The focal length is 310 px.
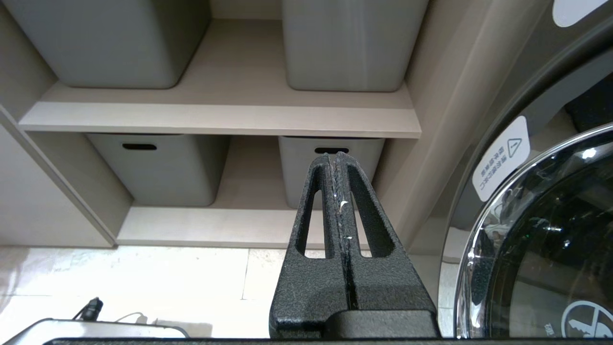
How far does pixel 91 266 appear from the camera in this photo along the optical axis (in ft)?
2.701

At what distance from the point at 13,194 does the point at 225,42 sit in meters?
0.566

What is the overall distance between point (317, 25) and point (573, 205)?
0.425 m

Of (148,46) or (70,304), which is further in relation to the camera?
(70,304)

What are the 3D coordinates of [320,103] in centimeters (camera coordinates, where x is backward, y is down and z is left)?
(-60.3, -13.2, -1.9)

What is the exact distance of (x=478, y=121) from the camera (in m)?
0.461

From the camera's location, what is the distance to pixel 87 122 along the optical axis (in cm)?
55.0

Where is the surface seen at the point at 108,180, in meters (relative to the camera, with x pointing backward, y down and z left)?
(-0.796, 0.024, 0.522)

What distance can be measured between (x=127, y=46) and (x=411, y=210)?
61.5 centimetres

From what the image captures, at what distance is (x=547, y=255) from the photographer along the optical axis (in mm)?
307

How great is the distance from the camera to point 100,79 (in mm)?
591

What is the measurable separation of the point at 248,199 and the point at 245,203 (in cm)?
1.7

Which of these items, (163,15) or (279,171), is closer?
(163,15)

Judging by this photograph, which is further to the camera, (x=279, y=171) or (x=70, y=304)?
(x=279, y=171)

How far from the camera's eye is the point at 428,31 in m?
0.519

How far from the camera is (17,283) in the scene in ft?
2.586

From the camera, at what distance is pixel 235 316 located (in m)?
0.755

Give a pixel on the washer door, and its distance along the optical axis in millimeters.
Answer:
(540, 239), 307 millimeters
